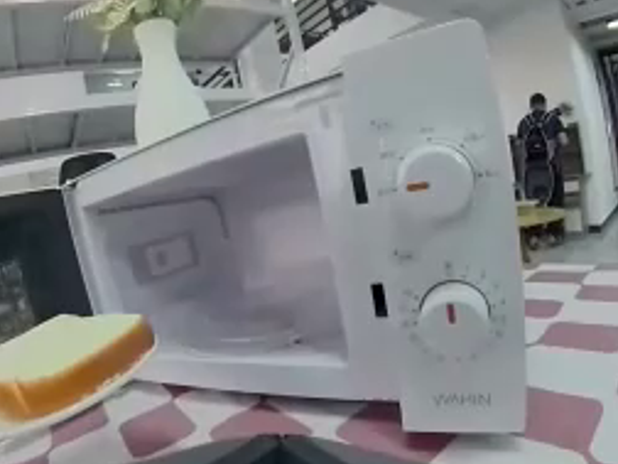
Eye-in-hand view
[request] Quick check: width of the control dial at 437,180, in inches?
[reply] I'd say 1.5 in.
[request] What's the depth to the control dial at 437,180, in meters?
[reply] It's 0.172 m away.
